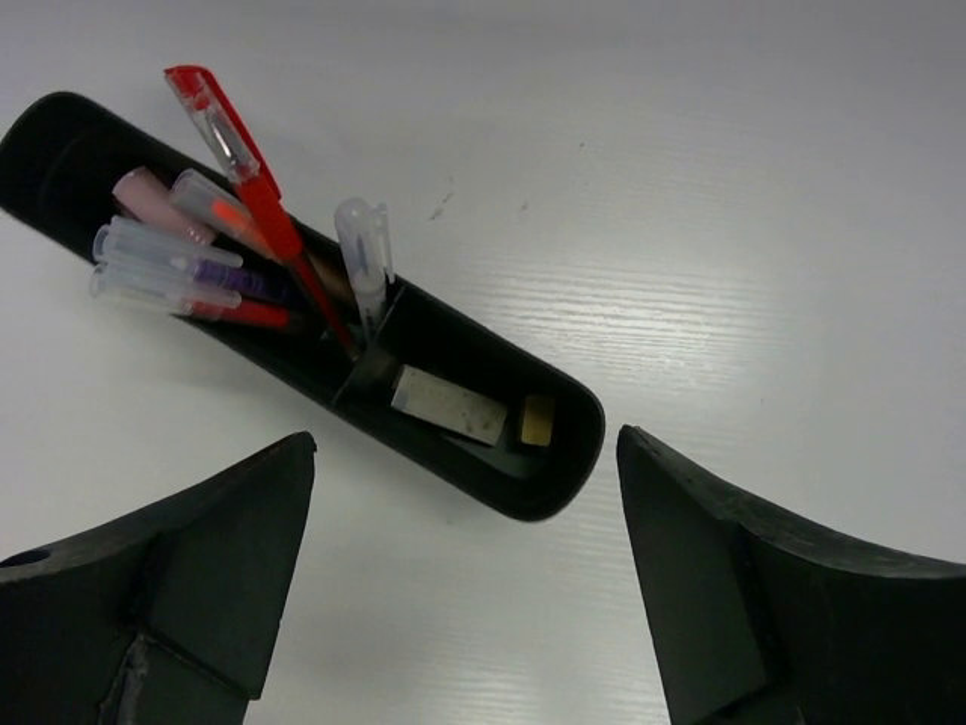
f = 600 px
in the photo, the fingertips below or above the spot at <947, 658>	above
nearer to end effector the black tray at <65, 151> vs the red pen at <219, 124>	the red pen
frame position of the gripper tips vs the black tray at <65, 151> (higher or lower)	lower
